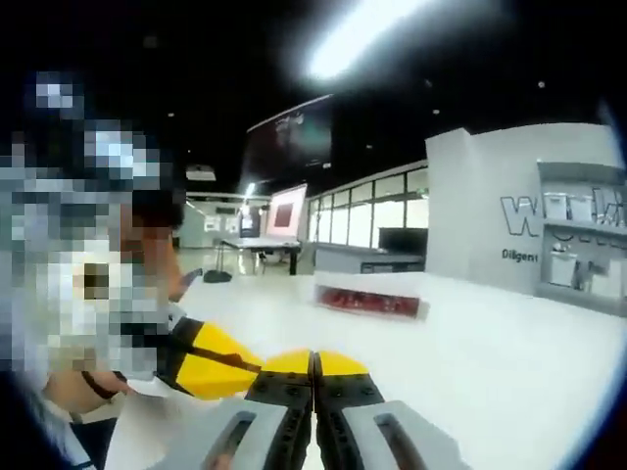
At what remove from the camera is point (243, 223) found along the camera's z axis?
4580 millimetres

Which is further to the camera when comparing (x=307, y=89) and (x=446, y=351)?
(x=307, y=89)

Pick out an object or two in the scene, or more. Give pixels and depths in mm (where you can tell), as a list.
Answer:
- red-printed box (369, 301): 451 mm
- white table (509, 372)

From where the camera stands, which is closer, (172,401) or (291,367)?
(291,367)

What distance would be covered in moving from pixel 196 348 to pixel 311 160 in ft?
2.538

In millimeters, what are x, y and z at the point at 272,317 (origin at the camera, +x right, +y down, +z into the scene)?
(-82, 125, 391)

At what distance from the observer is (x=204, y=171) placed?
3863mm

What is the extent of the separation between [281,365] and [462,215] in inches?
109.53

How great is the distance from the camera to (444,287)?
70.8 cm

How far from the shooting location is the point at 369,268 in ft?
7.934

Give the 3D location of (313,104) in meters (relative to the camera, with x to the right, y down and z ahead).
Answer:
(-0.001, -0.640, 0.711)

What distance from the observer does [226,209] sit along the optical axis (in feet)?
14.437

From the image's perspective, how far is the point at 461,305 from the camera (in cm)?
46.7

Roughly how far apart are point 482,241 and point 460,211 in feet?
1.575

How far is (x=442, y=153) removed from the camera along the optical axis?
7.205 feet

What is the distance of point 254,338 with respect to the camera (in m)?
0.299

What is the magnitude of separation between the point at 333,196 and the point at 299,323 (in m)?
5.269

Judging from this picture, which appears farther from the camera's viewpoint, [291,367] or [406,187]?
[406,187]
